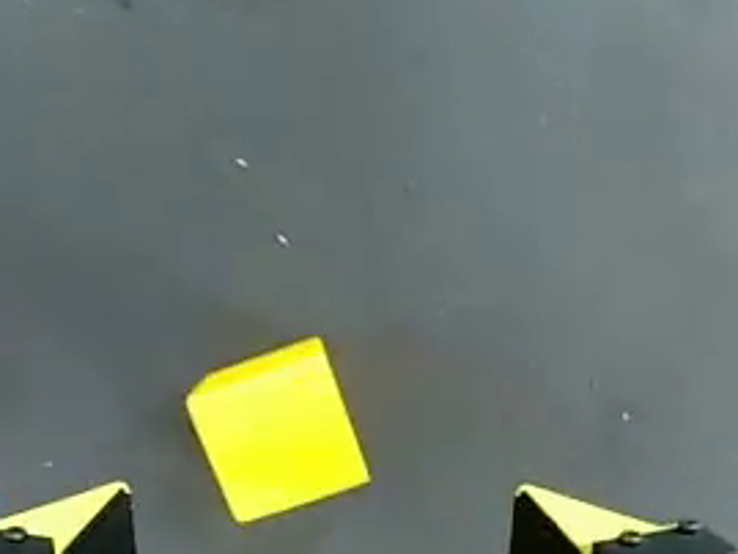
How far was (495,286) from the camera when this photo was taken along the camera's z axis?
148mm

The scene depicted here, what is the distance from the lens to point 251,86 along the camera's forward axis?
0.14m

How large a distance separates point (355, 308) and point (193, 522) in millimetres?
71

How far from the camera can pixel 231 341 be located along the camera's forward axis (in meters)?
0.14

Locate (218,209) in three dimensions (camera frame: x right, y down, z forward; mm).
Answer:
(-37, -17, 139)

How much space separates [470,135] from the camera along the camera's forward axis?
5.80 inches

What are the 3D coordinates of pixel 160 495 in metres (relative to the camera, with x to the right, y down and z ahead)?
(-0.054, 0.058, 0.137)

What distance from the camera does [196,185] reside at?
0.455ft

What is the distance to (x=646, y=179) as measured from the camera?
15.4 cm

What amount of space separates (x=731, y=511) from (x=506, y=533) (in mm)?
88

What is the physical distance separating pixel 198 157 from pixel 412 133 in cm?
5.5

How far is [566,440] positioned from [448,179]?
0.257 feet

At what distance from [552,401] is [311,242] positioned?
78 millimetres

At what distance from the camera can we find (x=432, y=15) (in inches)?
5.76

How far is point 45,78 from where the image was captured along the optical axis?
13.3 centimetres

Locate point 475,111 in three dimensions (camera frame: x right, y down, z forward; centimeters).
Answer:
(2.9, -4.4, 14.7)

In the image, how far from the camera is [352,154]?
143mm

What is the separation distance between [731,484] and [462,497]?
10.0cm

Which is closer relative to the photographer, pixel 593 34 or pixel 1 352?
pixel 1 352
